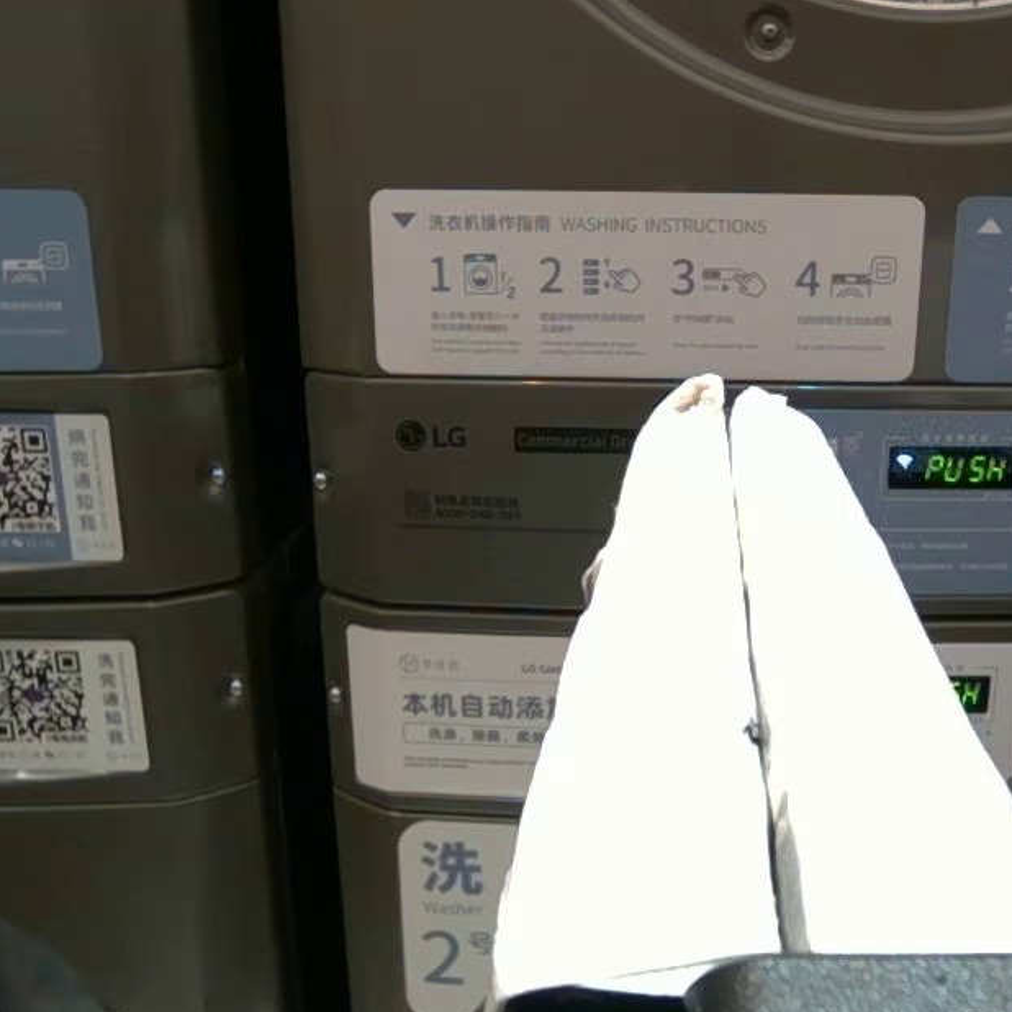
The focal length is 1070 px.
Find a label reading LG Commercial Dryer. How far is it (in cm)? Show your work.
Position in the image: (536, 282)
Edge pixels: (374, 281), (919, 289)
Size in the image = √((919 − 374)² + (289 − 281)²) = 545 px
Actual size ≈ 28.6 cm
Depth = focal length × actual size / size in the image = 1070 × 28.6 / 545 = 56.2 cm
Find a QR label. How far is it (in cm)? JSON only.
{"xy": [56, 688], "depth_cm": 63.0}
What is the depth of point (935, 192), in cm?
54.6
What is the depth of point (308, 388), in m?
0.601
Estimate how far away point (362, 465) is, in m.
0.594
